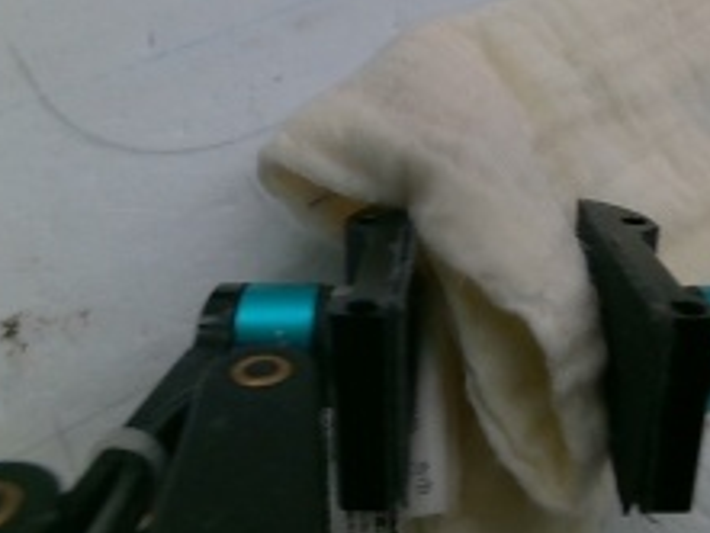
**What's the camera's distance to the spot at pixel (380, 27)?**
approximately 14.1 cm

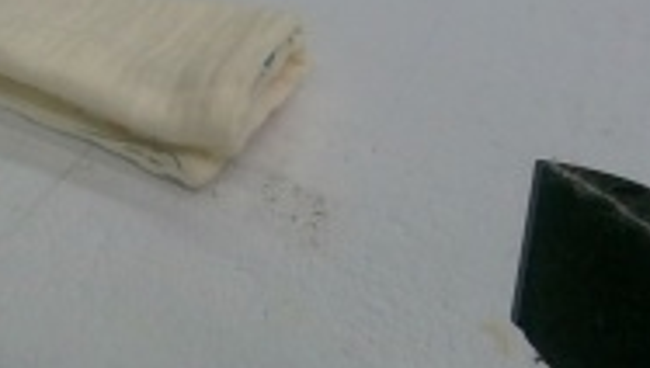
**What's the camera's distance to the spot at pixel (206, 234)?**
approximately 20.8 cm

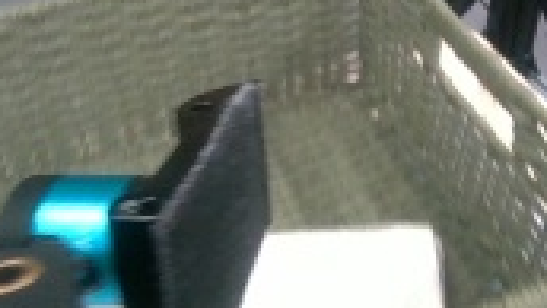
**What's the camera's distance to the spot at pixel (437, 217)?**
approximately 38.5 cm

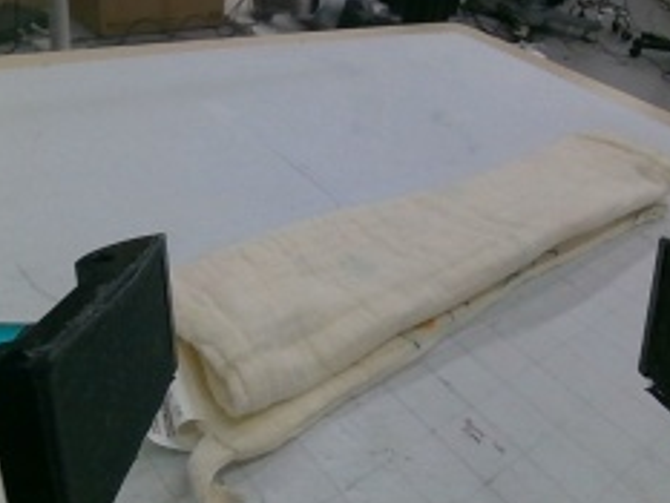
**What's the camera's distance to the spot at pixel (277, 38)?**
approximately 52.0 cm

